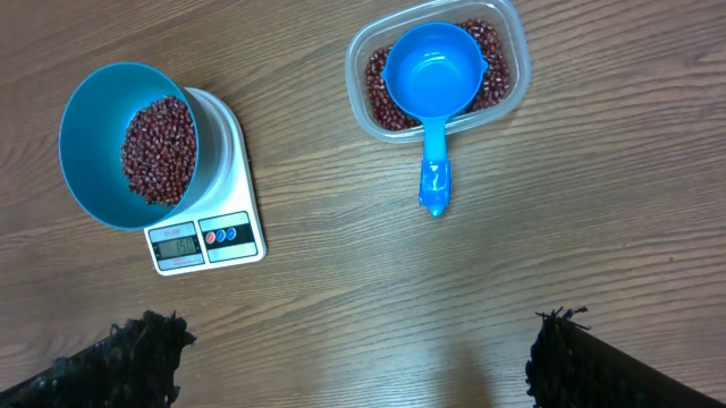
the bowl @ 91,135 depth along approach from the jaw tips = 0.326 metres
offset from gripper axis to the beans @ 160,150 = 0.223 metres to the left, then 0.045 metres down
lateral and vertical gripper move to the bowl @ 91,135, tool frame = 0.301 metres to the left, then 0.029 metres down
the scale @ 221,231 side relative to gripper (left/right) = left
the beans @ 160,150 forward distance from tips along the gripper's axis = 0.320 metres
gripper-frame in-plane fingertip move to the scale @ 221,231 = 0.168 metres to the left, then 0.144 metres down
